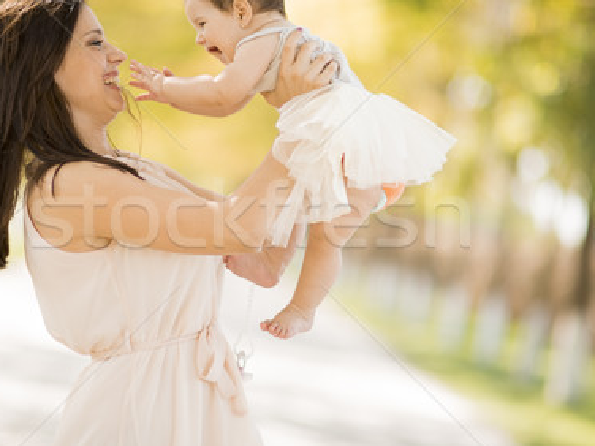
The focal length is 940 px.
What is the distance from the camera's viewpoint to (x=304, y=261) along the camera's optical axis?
2.61 metres

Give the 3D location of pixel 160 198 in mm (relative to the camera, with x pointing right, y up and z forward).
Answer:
(-306, 55, 2088)

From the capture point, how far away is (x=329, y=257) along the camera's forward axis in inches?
102

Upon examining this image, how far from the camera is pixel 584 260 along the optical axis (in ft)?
30.2

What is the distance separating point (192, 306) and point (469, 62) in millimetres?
10214

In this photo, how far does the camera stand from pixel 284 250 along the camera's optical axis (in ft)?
8.04

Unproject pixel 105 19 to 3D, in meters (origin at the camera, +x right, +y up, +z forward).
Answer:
(-3.38, 3.58, 16.37)

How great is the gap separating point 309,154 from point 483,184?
10767 mm

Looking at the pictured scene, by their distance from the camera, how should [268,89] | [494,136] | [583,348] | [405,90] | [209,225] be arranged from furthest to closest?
[405,90]
[494,136]
[583,348]
[268,89]
[209,225]

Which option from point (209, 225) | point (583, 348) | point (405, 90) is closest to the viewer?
point (209, 225)

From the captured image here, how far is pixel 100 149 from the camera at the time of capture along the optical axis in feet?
7.70

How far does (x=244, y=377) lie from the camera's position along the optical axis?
7.94ft

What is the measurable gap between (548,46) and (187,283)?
8.69 m

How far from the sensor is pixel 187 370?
7.29ft

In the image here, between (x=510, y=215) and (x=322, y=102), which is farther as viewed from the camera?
(x=510, y=215)

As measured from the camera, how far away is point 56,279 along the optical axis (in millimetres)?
2177

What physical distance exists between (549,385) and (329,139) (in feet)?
25.8

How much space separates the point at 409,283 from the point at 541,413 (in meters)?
8.46

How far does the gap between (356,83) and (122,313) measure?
2.85ft

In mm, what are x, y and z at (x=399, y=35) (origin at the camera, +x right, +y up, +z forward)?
(1323, 2436, 12273)

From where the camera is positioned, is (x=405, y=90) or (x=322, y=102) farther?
(x=405, y=90)

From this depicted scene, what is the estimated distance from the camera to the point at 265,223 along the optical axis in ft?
6.77

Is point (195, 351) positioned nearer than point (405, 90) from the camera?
Yes
